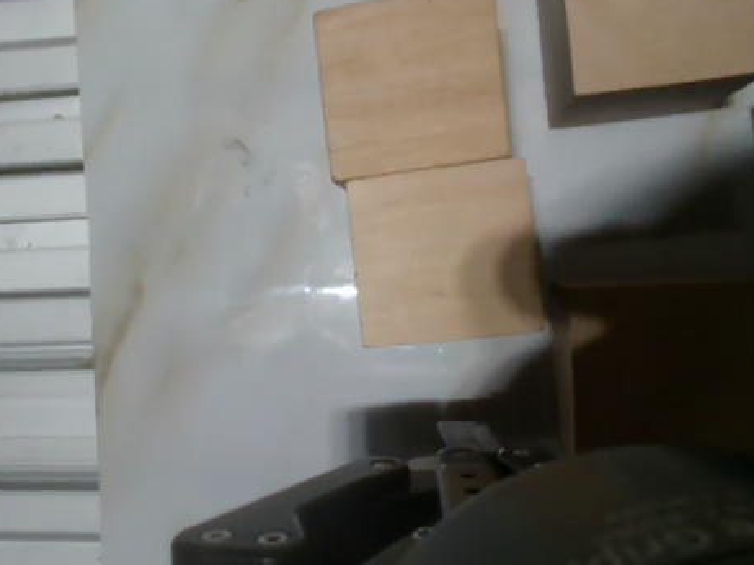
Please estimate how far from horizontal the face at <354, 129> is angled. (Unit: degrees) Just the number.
2
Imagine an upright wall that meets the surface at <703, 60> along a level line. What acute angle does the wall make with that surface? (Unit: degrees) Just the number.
88
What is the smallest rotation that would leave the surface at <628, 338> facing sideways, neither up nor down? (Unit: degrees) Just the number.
90
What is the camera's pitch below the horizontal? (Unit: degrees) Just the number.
84
